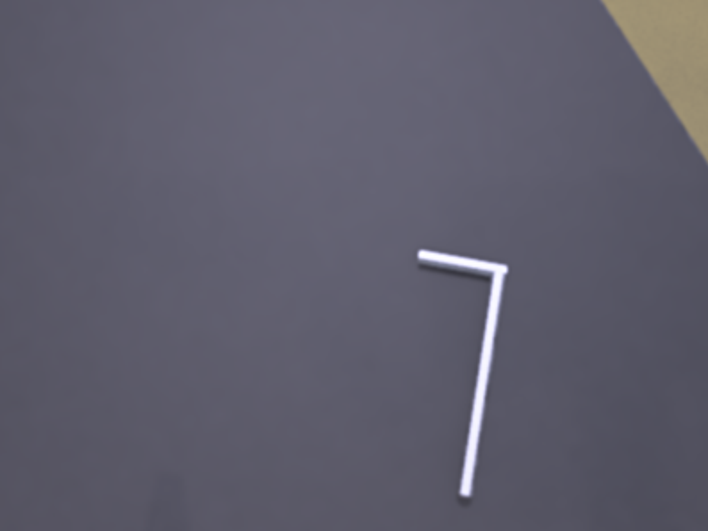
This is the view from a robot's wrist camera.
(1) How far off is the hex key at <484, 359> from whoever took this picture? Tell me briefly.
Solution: Close to 10.7 inches.
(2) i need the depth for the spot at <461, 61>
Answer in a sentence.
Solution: I'd estimate 12.4 inches.
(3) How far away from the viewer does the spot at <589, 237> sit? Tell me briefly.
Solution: About 11.4 inches from the camera.
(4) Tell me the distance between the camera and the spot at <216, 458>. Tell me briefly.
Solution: Somewhere near 10.3 inches.
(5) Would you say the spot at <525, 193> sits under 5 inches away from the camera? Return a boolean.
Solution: false
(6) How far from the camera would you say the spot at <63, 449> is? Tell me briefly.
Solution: Roughly 10.3 inches.
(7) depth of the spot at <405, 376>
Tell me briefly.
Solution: Depth: 10.7 inches.
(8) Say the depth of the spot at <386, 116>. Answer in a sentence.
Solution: I'd estimate 12.1 inches.
